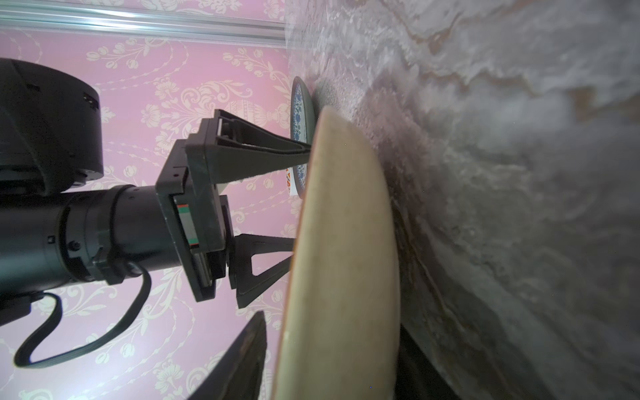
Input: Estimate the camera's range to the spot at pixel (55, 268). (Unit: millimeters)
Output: 128 mm
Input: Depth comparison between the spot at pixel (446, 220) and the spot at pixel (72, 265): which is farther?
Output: The spot at pixel (72, 265)
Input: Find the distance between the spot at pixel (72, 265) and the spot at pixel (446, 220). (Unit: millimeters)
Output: 201 mm
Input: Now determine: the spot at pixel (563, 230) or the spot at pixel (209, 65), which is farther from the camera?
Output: The spot at pixel (209, 65)
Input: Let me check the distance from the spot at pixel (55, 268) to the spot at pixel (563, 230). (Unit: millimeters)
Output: 222 mm
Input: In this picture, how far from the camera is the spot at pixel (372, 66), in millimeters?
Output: 130 mm
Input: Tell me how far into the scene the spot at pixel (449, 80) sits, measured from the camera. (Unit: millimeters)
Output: 78 mm
